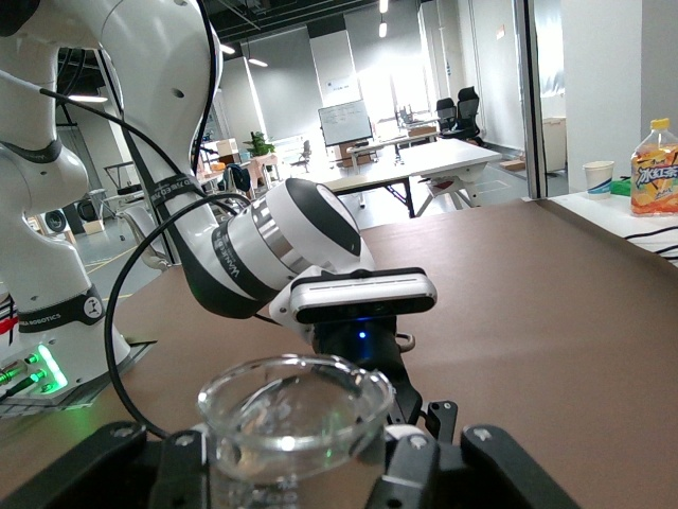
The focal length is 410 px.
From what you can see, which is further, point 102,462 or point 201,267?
point 201,267

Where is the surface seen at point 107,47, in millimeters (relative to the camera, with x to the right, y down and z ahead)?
(-228, -203, 395)

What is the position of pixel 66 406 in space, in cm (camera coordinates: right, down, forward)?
(-42.9, 23.4, 63.2)

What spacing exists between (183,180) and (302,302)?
20.5cm

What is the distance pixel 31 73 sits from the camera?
491 millimetres

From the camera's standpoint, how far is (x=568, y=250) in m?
0.80

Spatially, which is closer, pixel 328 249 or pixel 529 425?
pixel 328 249

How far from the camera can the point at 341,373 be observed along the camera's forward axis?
0.16 meters

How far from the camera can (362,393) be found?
0.490 feet

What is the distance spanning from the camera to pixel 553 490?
0.297 ft

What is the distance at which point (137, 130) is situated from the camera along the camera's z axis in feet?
1.26

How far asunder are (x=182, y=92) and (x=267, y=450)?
376 millimetres

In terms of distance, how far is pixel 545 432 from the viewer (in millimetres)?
402

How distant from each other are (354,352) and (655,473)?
291 mm

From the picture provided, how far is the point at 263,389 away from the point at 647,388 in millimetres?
450

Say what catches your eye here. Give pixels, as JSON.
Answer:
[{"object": "glass", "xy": [295, 416]}]

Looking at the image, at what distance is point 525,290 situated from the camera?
2.245 ft

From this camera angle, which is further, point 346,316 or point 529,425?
point 529,425
